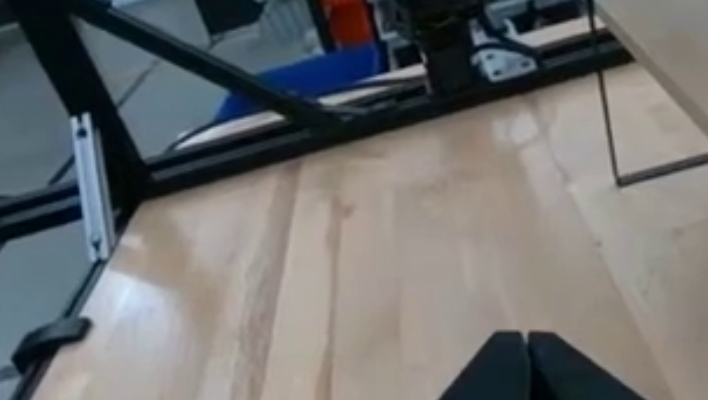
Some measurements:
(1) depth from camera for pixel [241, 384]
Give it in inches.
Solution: 19.6 inches
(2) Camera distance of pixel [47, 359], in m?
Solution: 0.612 metres
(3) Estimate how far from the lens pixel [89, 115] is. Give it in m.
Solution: 0.799 metres
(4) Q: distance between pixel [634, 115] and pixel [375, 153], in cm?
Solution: 25.3 centimetres
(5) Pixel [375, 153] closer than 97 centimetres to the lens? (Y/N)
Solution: Y
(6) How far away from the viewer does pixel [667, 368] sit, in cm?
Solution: 38.2 centimetres
